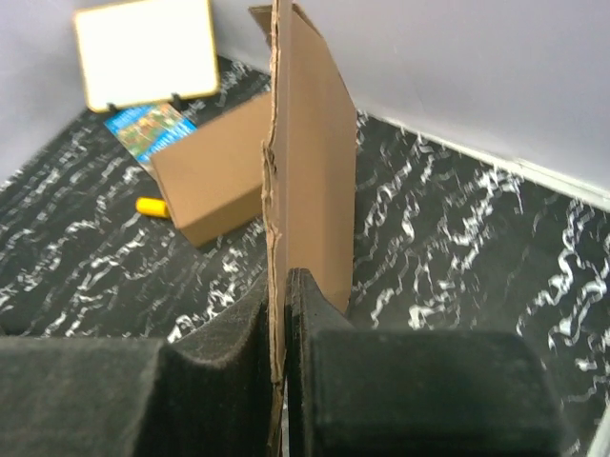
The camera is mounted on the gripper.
Q: Is it the case that the spot at (414,83) is closer to the camera than the spot at (29,171)?
A: yes
Q: what depth is the spot at (74,401) at
I need it in mm. Tell me briefly.
A: The spot at (74,401) sits 30 millimeters from the camera.
Q: Estimate depth: the spot at (165,108). I need it in mm. Tell me briefly.
A: The distance from the camera to the spot at (165,108) is 789 millimeters.
Q: Say the depth of the spot at (226,421). I need it in mm. Tell me briefly.
A: From the viewpoint of this photo, the spot at (226,421) is 61 millimeters away.
Q: What's the camera depth reading for the spot at (518,197), in mm? Tell me briefly.
A: Measured from the camera, the spot at (518,197) is 583 millimeters away.
Q: Measure how far the spot at (532,230) and the spot at (29,171) are from each other. I need it in mm. Tell me briefly.
A: Straight-line distance, the spot at (532,230) to the spot at (29,171): 988 millimeters.
